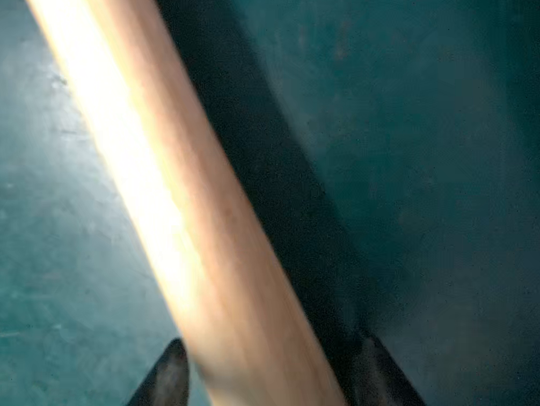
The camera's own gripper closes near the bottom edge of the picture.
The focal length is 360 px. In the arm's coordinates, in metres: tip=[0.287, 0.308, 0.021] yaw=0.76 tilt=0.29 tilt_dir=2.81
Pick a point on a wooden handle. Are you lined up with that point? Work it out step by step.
Wooden handle: at (253, 347)
Spot straight below the gripper: (284, 373)
Error right in the picture ≈ -0.005 m
Error up in the picture ≈ 0.019 m
Picture right, in the arm's axes = (cos(yaw), sin(yaw)) = (cos(0.76), sin(0.76)) = (0.725, 0.689)
Picture up, in the arm's axes = (-sin(yaw), cos(yaw)) = (-0.689, 0.725)
Move = error right * picture right + error up * picture up = -0.005 * (0.725, 0.689) + 0.019 * (-0.689, 0.725) = (-0.017, 0.010) m
Goal = tip + move = (0.287, 0.308) + (-0.017, 0.010) = (0.270, 0.318) m
Distance to move = sqrt((-0.017)^2 + 0.010^2) = 0.01972 m
Lined up (within 0.02 m)? 0.01972 < 0.02, so yes
